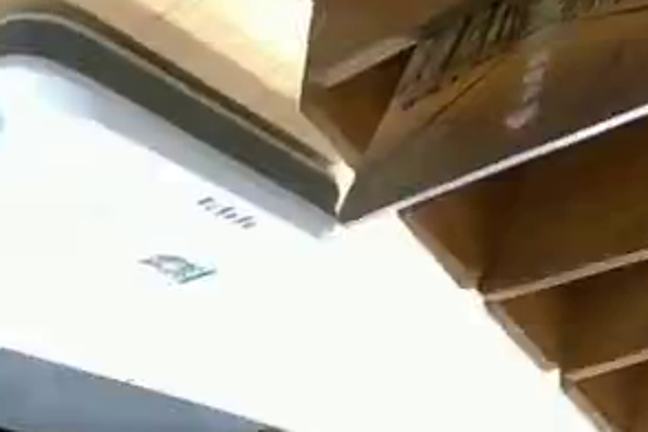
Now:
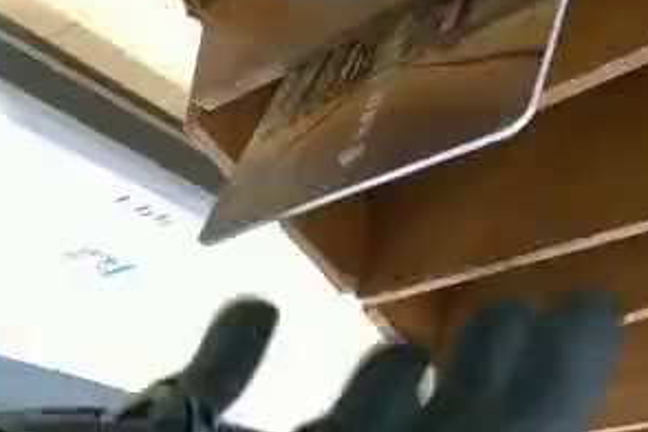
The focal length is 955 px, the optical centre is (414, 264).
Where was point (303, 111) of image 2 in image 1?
[447, 78]
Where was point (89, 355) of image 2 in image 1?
[157, 364]
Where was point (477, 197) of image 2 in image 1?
[614, 180]
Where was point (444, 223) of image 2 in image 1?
[576, 210]
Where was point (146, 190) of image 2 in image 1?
[229, 191]
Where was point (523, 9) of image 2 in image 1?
out of view
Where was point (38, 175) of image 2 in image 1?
[119, 176]
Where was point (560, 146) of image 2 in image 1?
out of view
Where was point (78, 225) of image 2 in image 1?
[157, 229]
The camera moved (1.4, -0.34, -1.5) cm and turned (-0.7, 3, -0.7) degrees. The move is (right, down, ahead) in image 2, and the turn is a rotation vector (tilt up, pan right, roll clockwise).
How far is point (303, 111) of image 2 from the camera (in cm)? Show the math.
Same point in image 1: (447, 78)
Lens distortion: small
Without the rotation = (447, 78) rotated by (0.7, -3, 0.7) degrees = (399, 66)
Disparity in x = 399 − 303 = 96 px
Pixels from centre = 399 − 414 = -15 px
Depth = (focal length × move right − pixels from centre × move ahead) / disparity = (955 × 1.4 − (-15) × (-1.5)) / 96 = (1337 − 22.5) / 96 = 1314.5 / 96 = 13.7 cm
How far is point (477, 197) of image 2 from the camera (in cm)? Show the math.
Same point in image 1: (614, 180)
Lens distortion: small
Without the rotation = (614, 180) rotated by (0.7, -3, 0.7) degrees = (564, 171)
Disparity in x = 564 − 477 = 87 px
Pixels from centre = 564 − 414 = 150 px
Depth = (focal length × move right − pixels from centre × move ahead) / disparity = (955 × 1.4 − 150 × (-1.5)) / 87 = (1337 − (-225)) / 87 = 1562 / 87 = 18.0 cm
